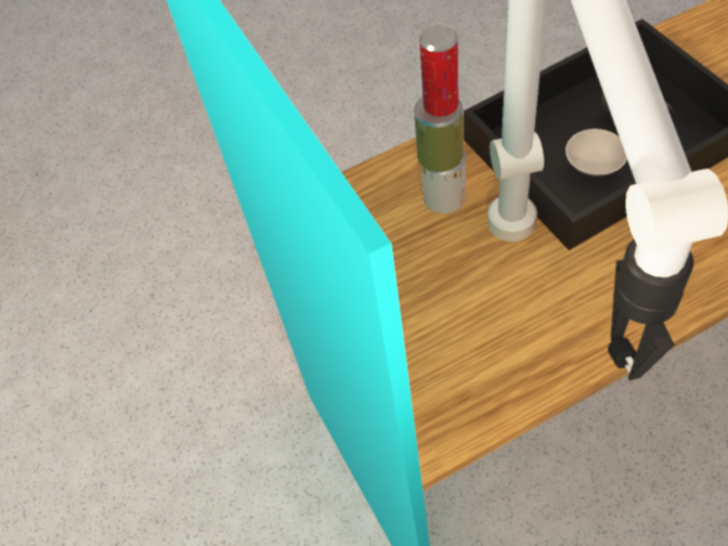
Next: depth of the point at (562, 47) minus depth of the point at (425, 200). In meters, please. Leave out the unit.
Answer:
1.27
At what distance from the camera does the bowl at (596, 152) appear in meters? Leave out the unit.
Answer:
1.45
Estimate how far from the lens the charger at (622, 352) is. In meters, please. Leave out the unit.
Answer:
0.93
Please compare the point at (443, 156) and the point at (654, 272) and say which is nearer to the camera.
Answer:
point at (654, 272)
